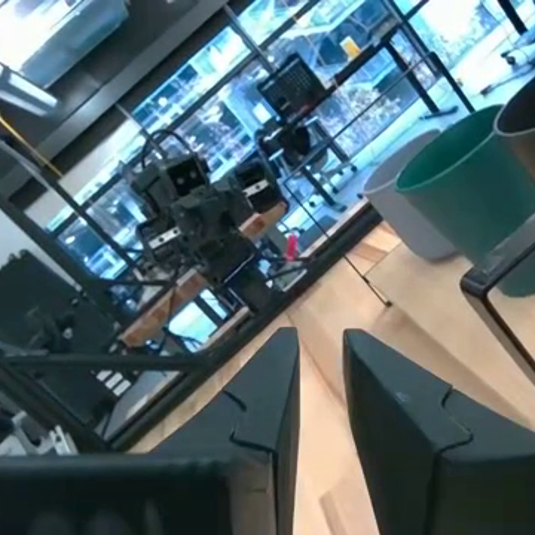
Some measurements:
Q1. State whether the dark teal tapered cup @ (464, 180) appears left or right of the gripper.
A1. Right.

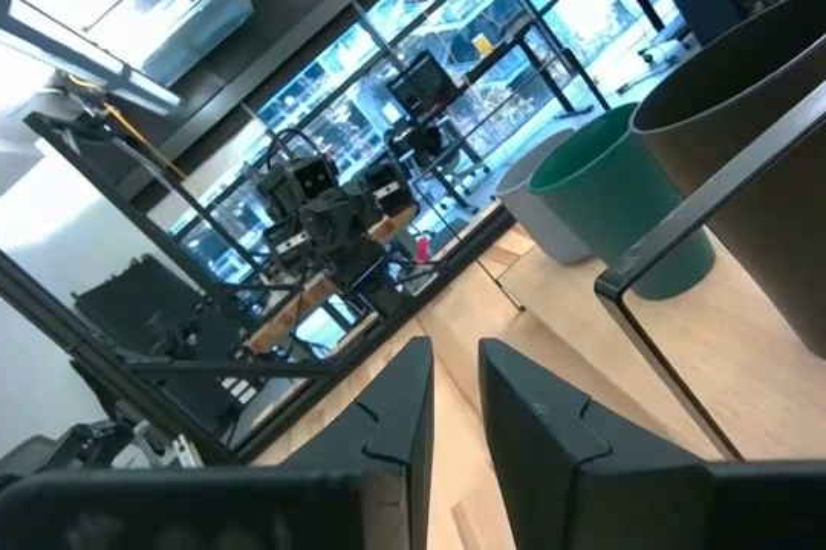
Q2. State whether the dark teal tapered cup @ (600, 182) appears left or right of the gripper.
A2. Right.

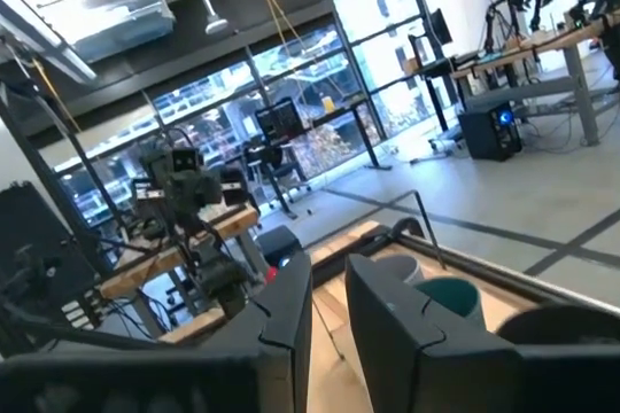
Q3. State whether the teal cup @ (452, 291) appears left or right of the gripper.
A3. Right.

